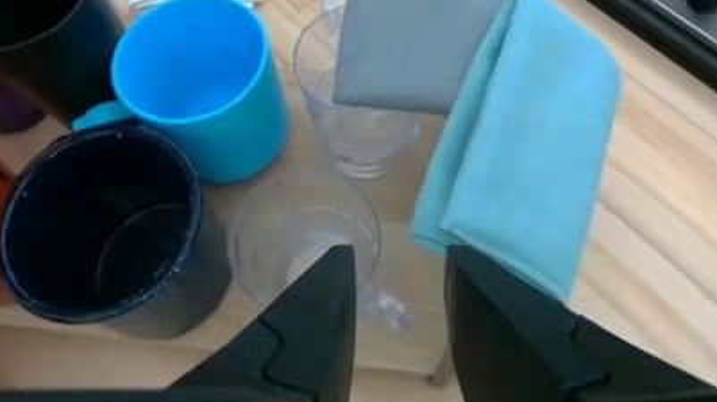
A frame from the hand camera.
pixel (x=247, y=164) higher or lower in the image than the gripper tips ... higher
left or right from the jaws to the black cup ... left
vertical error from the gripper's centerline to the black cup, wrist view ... up 2.8 cm
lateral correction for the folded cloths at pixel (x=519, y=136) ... right 5.5 cm
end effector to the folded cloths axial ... 12.0 cm
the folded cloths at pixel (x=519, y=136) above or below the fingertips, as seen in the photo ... above
